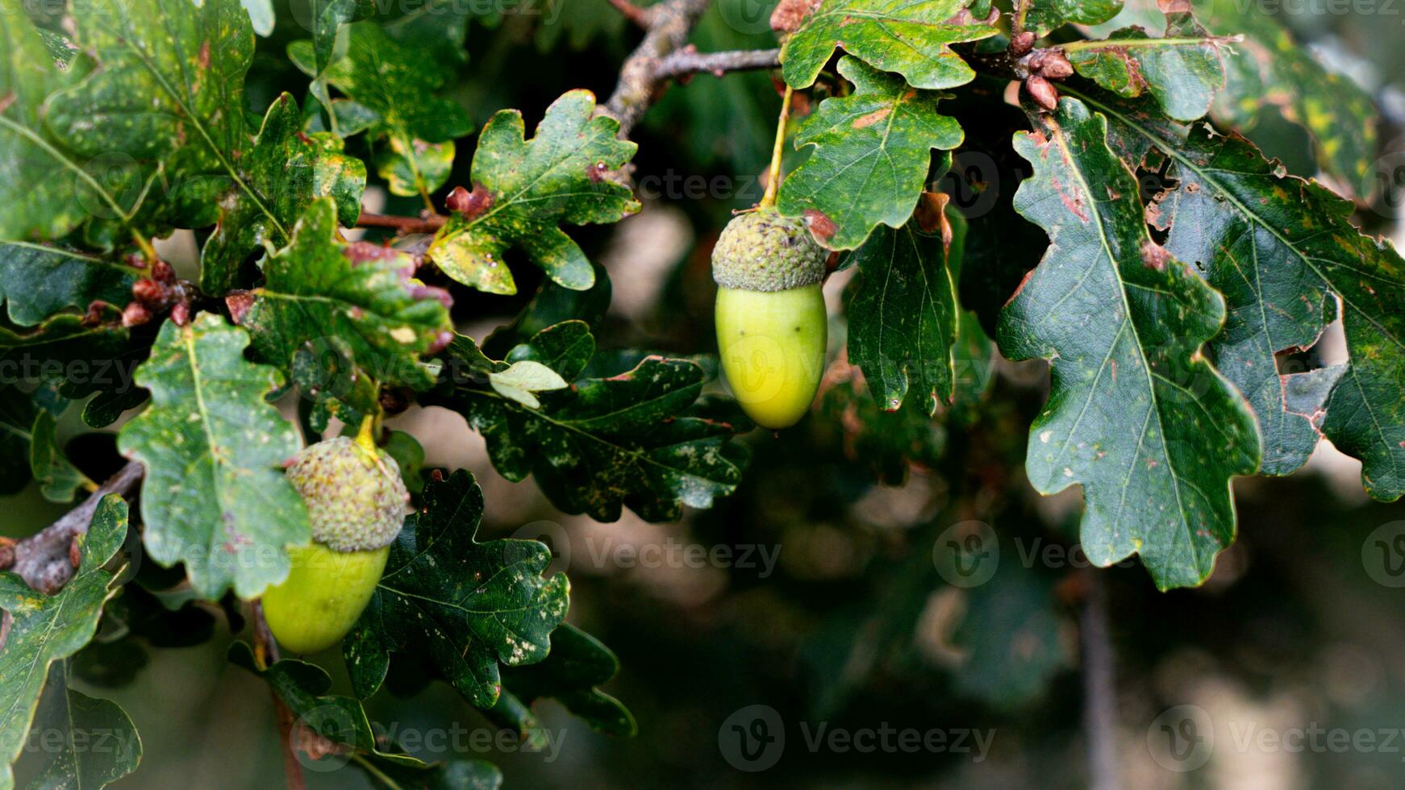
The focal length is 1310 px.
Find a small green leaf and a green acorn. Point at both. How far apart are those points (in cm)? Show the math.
Small green leaf: pixel (1124, 362), depth ≈ 17.1 cm
Green acorn: pixel (339, 542), depth ≈ 16.7 cm
Difference in the image plane ≈ 10.4 cm
Depth difference = 17.1 - 16.7 = 0.4 cm
Straight-line distance = √(difference in the image plane² + depth difference²) = √(10.4² + 0.4²) = 10.4 cm
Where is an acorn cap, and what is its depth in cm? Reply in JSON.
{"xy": [350, 494], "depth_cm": 16.8}
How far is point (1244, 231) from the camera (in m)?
0.18
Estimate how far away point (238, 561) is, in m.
0.14
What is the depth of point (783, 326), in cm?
19.1
